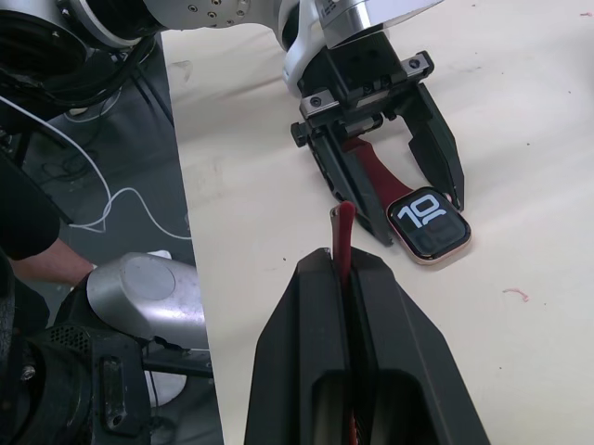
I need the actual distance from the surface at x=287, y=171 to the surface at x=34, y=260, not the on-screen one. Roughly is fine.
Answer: Around 81 centimetres, point to point.
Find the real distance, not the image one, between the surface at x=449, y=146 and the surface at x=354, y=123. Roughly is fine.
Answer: Somewhere around 5 centimetres.
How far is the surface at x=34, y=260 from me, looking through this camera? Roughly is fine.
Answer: Estimated at 80 centimetres.
